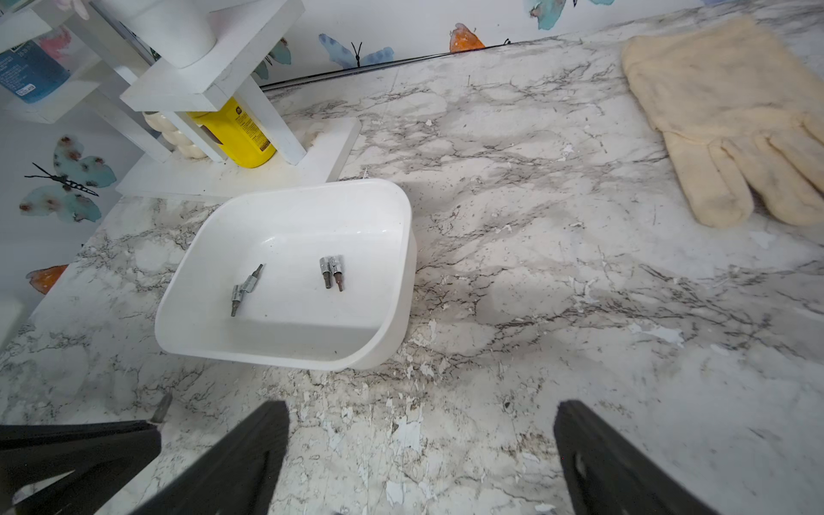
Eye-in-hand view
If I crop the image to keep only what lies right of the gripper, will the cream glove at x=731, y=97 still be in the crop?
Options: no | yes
yes

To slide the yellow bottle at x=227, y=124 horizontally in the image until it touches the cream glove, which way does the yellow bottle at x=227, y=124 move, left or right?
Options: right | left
right

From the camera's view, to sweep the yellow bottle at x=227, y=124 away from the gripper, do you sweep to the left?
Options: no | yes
yes

